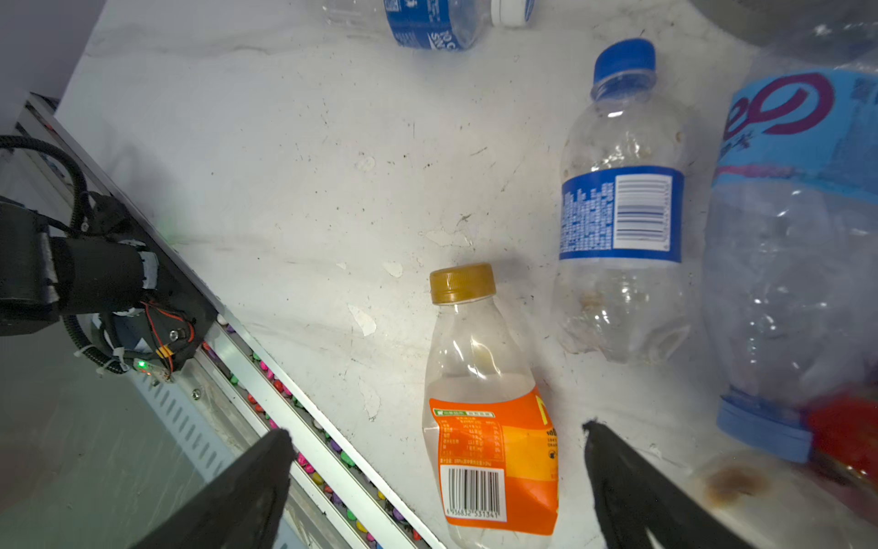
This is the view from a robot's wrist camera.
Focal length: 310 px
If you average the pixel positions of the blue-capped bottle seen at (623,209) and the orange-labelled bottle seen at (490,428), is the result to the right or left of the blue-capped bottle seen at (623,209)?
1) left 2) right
1)
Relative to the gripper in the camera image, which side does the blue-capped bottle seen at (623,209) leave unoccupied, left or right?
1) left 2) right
1)
